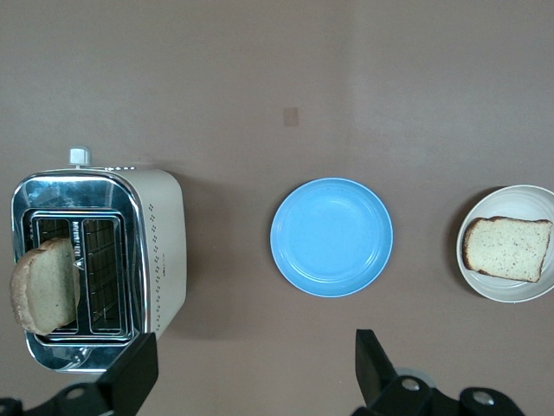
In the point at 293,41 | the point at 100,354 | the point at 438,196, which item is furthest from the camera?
the point at 438,196

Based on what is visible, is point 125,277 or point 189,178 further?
point 189,178

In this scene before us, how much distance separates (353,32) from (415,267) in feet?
1.30

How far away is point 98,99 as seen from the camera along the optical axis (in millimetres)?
533

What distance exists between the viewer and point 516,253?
0.55m

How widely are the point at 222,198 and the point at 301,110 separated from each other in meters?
0.19

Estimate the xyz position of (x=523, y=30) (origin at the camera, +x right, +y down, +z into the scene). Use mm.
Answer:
(379, -281, 518)

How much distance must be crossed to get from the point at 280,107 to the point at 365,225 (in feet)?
0.78

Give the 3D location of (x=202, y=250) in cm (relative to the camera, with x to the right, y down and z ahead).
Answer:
(-13.0, 6.6, 56.9)

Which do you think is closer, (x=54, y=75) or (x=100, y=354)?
(x=100, y=354)

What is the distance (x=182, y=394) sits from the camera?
0.61 m

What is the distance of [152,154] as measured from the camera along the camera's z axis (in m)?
0.55

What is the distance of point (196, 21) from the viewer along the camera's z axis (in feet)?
1.70

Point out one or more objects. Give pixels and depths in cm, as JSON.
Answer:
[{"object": "toaster", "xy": [157, 251], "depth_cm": 42.4}]

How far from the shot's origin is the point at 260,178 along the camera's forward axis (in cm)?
55.1

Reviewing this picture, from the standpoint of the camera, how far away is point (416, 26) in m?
0.52

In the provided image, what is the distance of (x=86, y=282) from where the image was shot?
390mm

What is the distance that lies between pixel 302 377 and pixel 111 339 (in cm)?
34.8
